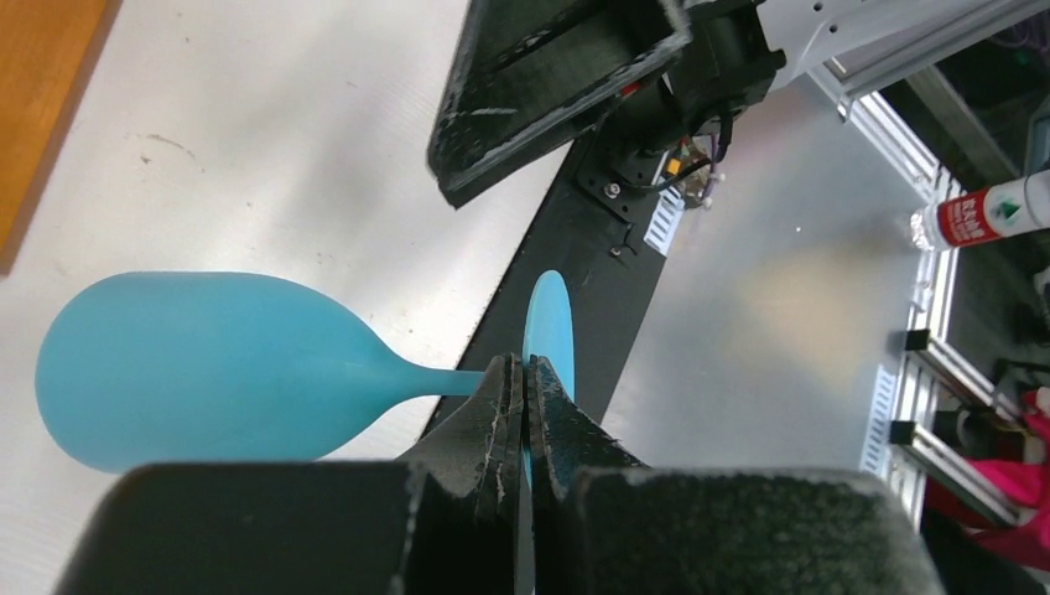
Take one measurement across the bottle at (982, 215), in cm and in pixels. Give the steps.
Real size ≈ 6.4 cm
Edges: (977, 191), (989, 240)
Apparent size = √((989 - 977)² + (240 - 191)²) = 50 px
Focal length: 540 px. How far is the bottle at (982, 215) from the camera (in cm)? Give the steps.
Depth = focal length × real size / apparent size = 540 × 6.4 / 50 = 69.1 cm
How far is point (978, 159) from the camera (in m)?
2.368
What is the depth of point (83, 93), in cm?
31.0
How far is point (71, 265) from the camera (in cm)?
29.8
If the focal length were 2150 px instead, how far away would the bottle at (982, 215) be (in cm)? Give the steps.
Depth = focal length × real size / apparent size = 2150 × 6.4 / 50 = 275.2 cm
